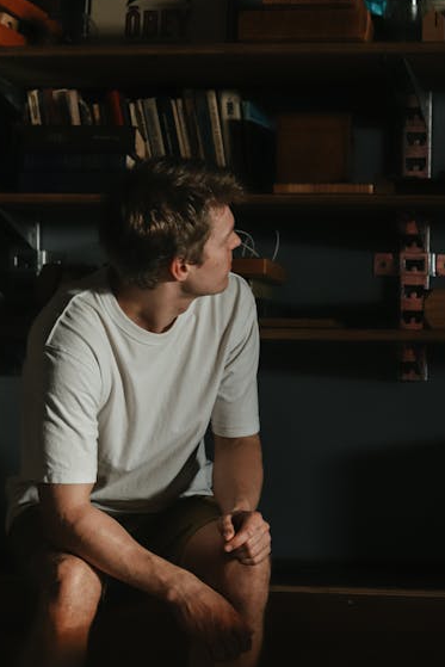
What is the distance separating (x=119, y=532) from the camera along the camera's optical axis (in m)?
2.46

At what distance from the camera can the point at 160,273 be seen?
2.56 meters

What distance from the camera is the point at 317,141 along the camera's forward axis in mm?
3192

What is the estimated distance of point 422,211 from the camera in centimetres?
325

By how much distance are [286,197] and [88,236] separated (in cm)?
61

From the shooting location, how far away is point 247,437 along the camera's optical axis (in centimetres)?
284

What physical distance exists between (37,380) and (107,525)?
0.29m

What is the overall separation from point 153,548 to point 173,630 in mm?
205

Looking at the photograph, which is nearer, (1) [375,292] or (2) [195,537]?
(2) [195,537]

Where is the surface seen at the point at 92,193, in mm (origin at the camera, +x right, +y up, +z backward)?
(-281, 302, -3154)

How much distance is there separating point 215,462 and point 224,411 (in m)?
0.12

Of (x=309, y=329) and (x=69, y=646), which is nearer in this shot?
(x=69, y=646)

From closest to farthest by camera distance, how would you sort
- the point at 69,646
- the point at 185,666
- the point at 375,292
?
the point at 69,646 < the point at 185,666 < the point at 375,292

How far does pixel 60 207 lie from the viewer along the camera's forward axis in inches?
128

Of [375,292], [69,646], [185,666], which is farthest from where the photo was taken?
[375,292]

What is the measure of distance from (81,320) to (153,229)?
21 centimetres

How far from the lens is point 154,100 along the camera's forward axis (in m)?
3.24

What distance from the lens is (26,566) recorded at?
2.59m

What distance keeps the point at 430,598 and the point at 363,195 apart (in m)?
0.87

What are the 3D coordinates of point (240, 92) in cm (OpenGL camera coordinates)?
(4, 57, -343)

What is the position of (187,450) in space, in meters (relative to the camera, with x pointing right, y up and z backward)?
(-0.07, -0.22, -2.76)

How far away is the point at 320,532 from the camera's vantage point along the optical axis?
3386 mm

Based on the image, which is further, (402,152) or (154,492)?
(402,152)
